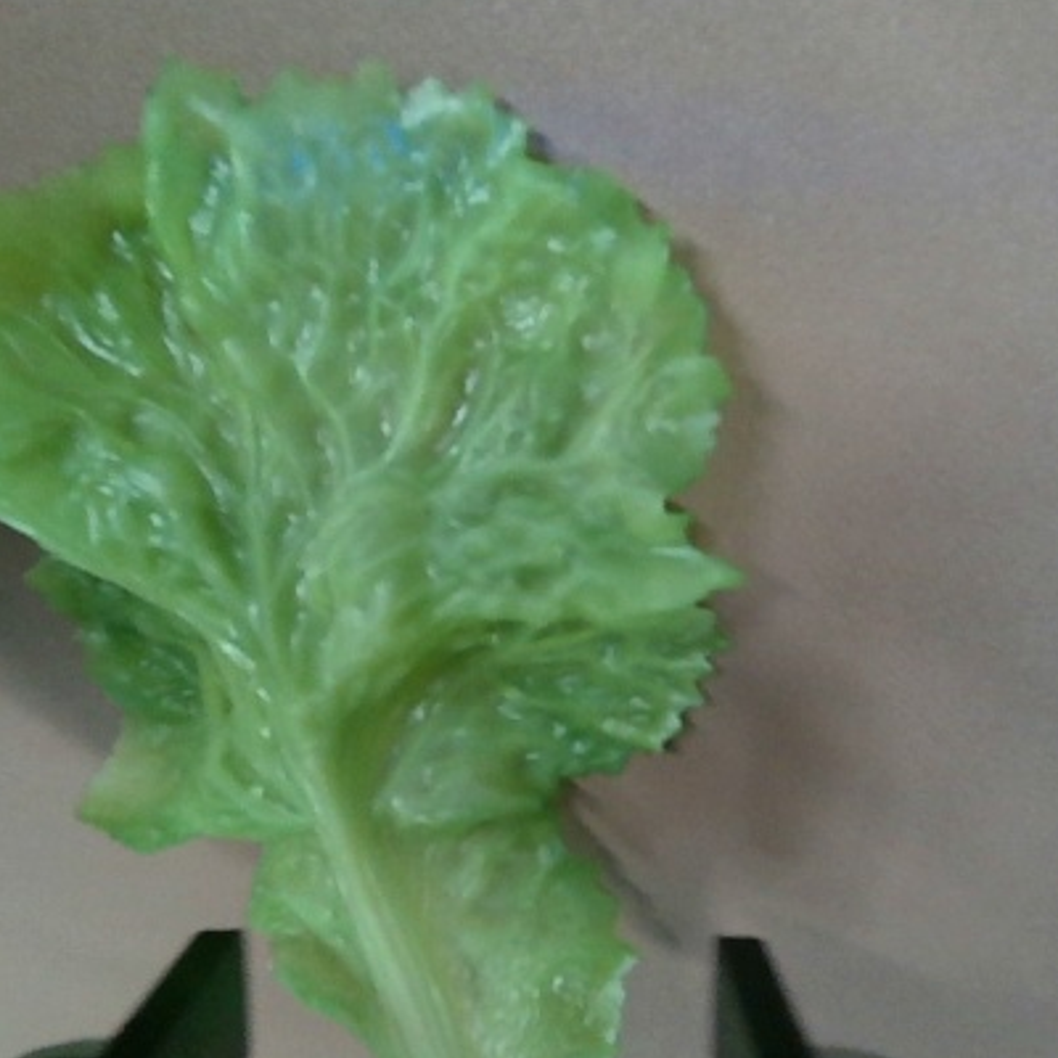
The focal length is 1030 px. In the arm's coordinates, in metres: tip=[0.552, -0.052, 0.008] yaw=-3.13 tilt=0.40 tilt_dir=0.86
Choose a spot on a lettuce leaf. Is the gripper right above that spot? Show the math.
Lettuce leaf: at (376, 630)
Where the gripper would land: (486, 977)
Offset right in the image ≈ -0.008 m
Offset up in the image ≈ 0.066 m
Image right, in the arm's axes = (cos(yaw), sin(yaw)) = (cos(-3.13), sin(-3.13)) = (-1.000, -0.012)
Image up, in the arm's axes = (-sin(yaw), cos(yaw)) = (0.012, -1.000)
Move = offset right × image right + offset up × image up = -0.008 × (-1.000, -0.012) + 0.066 × (0.012, -1.000) = (0.009, -0.066) m
New position = tip + move = (0.552, -0.052) + (0.009, -0.066) = (0.561, -0.118) m
Distance to move = √(0.009² + (-0.066)²) = 0.067 m
Lined up (within 0.02 m)? 0.067 ≥ 0.02, so no
